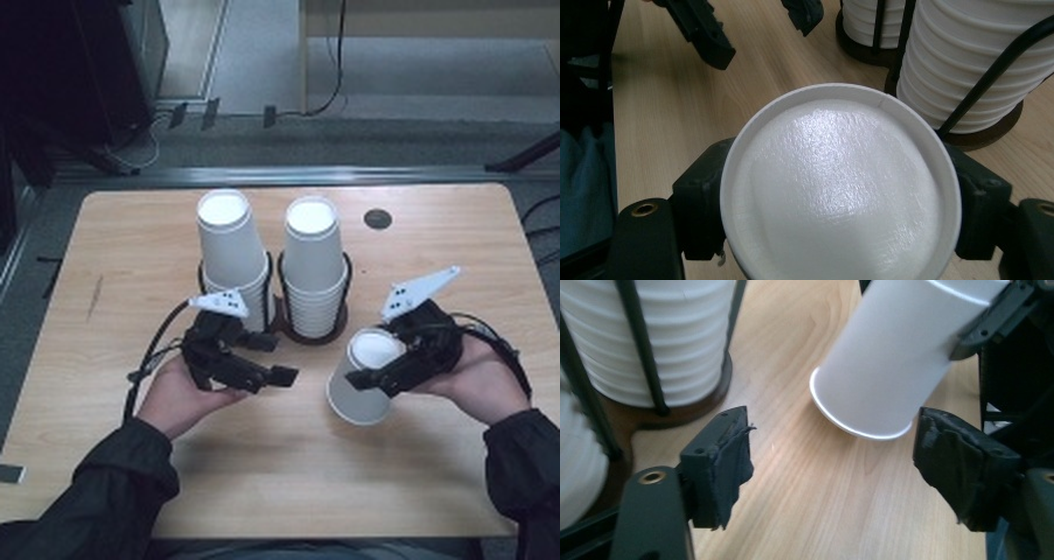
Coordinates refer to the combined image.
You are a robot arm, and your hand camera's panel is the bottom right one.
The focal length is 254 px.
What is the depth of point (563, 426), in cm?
9.5
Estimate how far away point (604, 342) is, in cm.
12.1
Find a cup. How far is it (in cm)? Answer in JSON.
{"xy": [892, 355], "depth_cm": 15.1}
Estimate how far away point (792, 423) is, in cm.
21.6
